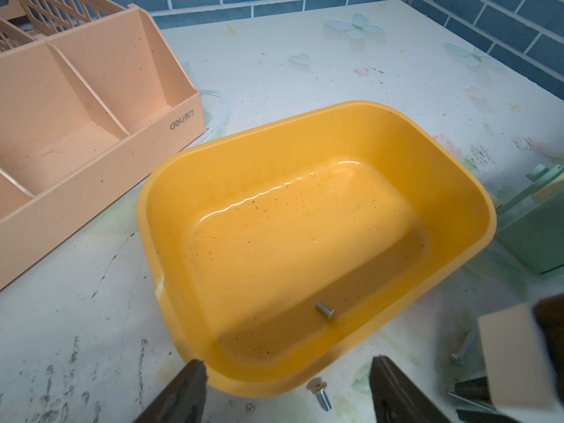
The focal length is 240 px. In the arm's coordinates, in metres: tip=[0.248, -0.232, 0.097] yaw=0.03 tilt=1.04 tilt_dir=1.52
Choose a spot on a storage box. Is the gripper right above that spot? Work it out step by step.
Storage box: at (81, 106)
Spot straight below the gripper: (274, 369)
Gap right in the image ≈ -0.182 m
Gap up in the image ≈ 0.189 m
Image right, in the arm's axes = (cos(yaw), sin(yaw)) = (cos(0.03), sin(0.03)) = (1.000, 0.030)
Image up, in the arm's axes = (-sin(yaw), cos(yaw)) = (-0.030, 1.000)
Move = gap right × image right + gap up × image up = -0.182 × (1.000, 0.030) + 0.189 × (-0.030, 1.000) = (-0.188, 0.184) m
New position = tip + move = (0.248, -0.232) + (-0.188, 0.184) = (0.060, -0.048) m
Distance to move = √((-0.188)² + 0.184²) = 0.263 m
Lined up (within 0.02 m)? 0.263 ≥ 0.02, so no
